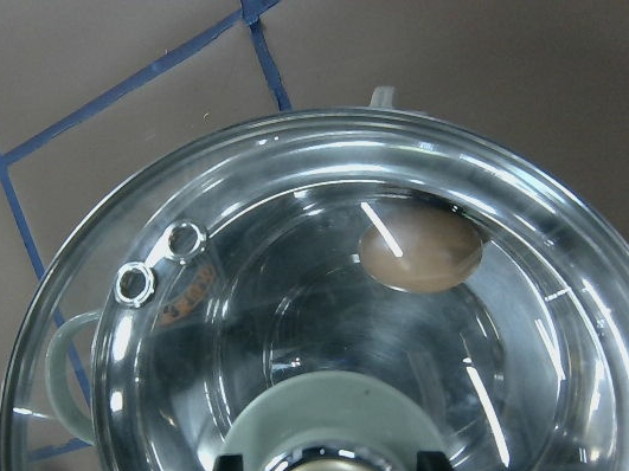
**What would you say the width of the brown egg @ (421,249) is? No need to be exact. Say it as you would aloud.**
Five centimetres

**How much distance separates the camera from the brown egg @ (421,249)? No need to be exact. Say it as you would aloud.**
Twenty-two centimetres

